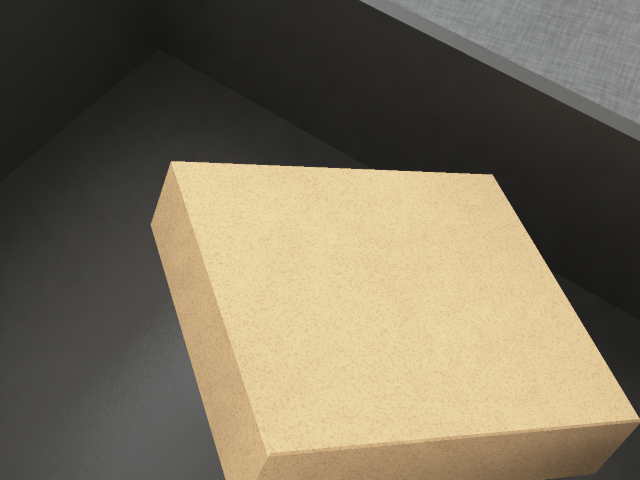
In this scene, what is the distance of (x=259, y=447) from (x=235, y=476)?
0.024 metres

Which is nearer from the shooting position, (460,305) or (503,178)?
(460,305)

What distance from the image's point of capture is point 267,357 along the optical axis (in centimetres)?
36.2

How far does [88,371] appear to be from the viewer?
0.524 metres

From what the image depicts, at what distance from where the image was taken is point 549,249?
55.5 cm

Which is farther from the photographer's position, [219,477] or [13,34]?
[13,34]

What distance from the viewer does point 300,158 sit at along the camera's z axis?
0.609 metres

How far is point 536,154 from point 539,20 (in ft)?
0.671

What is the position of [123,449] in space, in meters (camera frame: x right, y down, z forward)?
(-0.093, 0.099, 0.500)

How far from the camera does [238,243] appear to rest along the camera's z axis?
1.304ft

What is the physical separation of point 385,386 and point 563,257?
0.214 metres

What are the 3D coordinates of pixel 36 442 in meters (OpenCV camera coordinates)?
(-0.135, 0.096, 0.501)

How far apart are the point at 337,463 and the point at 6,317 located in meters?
0.256

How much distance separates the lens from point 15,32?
1.777 ft

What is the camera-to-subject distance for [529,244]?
0.459 m

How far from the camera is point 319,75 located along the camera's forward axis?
576 millimetres
